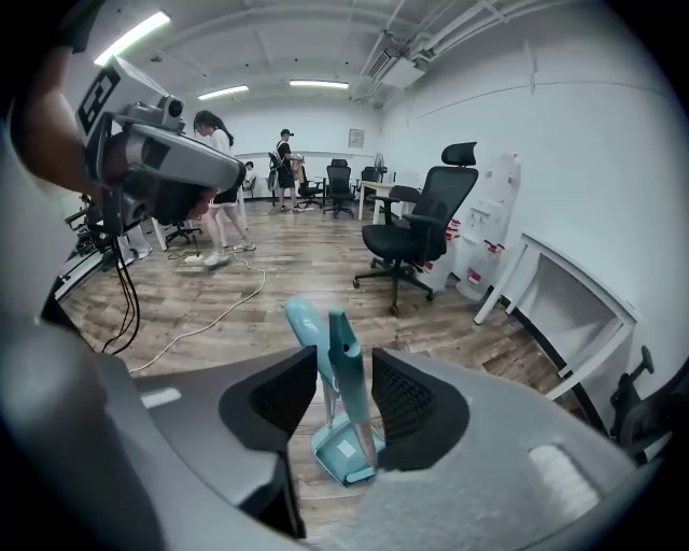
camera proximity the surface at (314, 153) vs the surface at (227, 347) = surface at (227, 347)
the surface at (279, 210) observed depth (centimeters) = 337.5
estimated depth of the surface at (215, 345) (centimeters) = 74.0
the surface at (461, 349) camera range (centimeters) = 84.3
